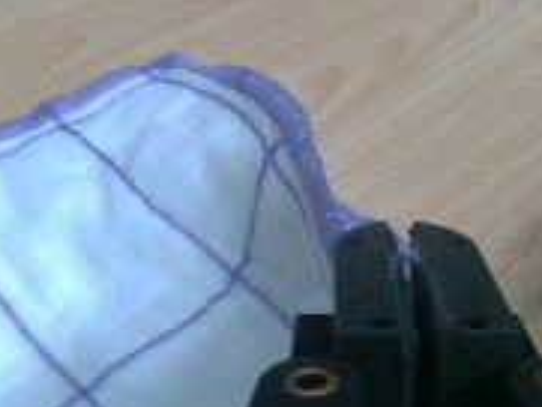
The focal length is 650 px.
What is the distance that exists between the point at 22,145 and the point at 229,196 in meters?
0.059

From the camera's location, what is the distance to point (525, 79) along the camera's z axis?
255 millimetres

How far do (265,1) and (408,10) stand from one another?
0.060m

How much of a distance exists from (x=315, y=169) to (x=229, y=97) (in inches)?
1.61

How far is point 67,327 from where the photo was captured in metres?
0.161

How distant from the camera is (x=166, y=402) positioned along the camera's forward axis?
6.16 inches

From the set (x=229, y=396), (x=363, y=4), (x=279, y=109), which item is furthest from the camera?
(x=363, y=4)

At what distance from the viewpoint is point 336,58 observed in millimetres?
249

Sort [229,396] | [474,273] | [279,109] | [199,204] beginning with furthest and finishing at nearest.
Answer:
[279,109], [199,204], [229,396], [474,273]

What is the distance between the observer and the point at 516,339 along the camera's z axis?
75mm

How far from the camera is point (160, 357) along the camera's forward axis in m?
0.162

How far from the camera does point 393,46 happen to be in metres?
0.259

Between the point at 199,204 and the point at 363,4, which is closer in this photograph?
the point at 199,204

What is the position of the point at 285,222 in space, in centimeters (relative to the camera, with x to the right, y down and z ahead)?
(0.5, 0.6, 18.9)

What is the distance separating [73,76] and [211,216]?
0.079 m

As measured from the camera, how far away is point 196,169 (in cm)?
19.5

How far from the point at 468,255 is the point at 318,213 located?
0.094 metres

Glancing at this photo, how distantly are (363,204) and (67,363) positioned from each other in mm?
99

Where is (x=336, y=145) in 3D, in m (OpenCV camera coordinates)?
(0.023, -0.019, 0.221)

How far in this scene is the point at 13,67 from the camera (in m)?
0.228

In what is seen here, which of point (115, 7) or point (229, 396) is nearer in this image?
point (229, 396)

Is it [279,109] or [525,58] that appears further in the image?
[525,58]

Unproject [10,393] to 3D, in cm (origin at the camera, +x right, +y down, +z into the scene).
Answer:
(-5.8, 4.3, 14.8)
